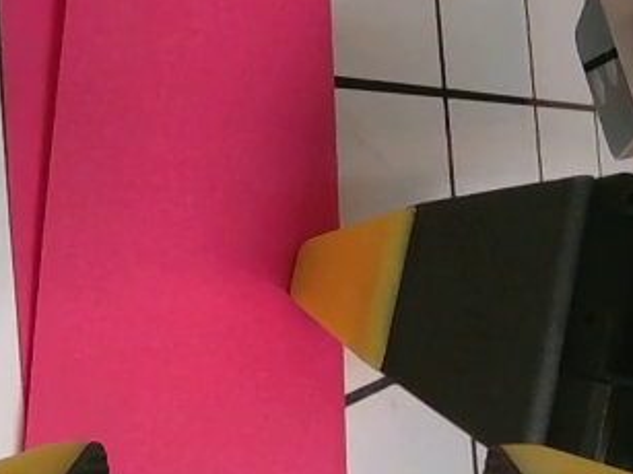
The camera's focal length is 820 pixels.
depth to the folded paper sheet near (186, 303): 20.1 centimeters.
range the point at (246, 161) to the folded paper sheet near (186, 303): 4.4 centimeters.
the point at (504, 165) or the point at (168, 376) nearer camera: The point at (168, 376).
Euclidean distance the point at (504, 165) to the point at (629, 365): 21.3 centimeters.
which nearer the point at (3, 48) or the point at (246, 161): The point at (3, 48).
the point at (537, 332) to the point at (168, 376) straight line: 8.7 centimeters.
